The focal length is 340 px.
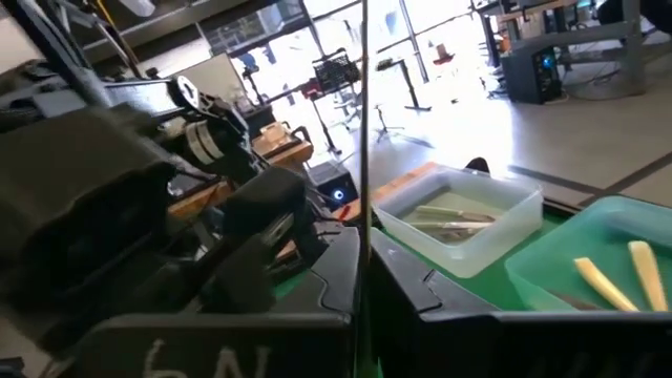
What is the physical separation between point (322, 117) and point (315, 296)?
4.355 meters

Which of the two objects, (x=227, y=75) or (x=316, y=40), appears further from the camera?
(x=316, y=40)

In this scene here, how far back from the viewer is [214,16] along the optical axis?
4.094 m

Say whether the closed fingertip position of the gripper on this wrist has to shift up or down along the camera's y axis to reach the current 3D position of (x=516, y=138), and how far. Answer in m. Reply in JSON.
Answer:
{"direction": "up", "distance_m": 0.449}

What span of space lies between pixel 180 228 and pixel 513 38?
4518mm

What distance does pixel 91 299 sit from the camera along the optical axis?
0.414 ft

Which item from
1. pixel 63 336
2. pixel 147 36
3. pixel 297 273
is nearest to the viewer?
pixel 63 336

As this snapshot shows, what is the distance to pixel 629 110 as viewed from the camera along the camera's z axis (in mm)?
2491

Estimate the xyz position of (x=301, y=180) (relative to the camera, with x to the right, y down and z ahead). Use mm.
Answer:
(-18, -5, 189)

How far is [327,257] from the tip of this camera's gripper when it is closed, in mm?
29

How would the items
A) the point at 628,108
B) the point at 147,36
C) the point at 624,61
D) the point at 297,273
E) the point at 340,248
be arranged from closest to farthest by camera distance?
the point at 340,248 < the point at 297,273 < the point at 628,108 < the point at 624,61 < the point at 147,36

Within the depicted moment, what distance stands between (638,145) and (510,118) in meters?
1.325

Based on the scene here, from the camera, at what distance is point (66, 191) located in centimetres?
10.4

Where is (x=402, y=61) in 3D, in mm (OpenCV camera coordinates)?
(878, -1670, 4467)

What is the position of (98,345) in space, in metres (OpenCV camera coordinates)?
(-0.023, 0.015, 0.033)

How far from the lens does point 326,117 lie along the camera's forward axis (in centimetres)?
432.7

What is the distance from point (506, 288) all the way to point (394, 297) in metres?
0.463

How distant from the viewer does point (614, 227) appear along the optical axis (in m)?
0.445

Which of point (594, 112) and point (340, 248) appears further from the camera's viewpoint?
point (594, 112)

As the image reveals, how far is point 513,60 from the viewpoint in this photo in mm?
3532

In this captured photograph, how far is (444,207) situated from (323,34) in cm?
402.9

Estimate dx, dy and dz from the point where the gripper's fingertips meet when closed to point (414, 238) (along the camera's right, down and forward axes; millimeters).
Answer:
(126, 68, 487)

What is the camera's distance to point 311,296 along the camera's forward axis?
6.4cm

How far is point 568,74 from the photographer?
11.630 ft

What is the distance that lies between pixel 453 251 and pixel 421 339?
0.458 m

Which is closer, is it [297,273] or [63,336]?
[63,336]

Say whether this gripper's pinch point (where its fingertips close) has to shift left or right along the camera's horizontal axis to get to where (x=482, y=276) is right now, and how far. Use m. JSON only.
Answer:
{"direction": "right", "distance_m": 0.206}
